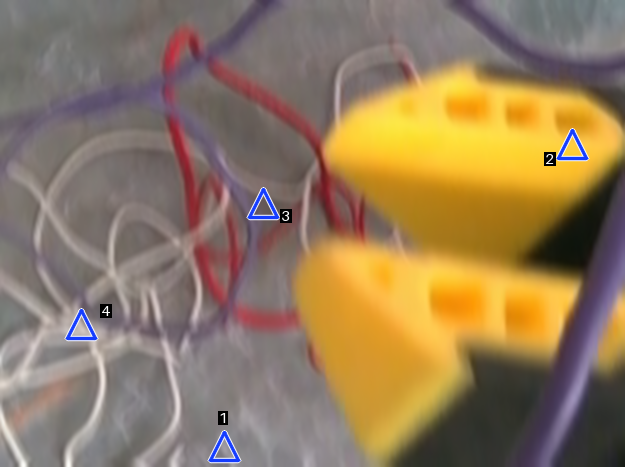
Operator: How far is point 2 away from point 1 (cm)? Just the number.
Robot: 14.9
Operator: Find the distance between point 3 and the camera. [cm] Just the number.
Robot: 32.1
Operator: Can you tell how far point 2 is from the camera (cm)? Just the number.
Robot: 20.4
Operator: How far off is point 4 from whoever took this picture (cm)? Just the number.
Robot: 26.9
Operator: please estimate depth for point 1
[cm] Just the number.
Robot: 29.4
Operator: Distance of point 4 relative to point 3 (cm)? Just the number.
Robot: 7.9
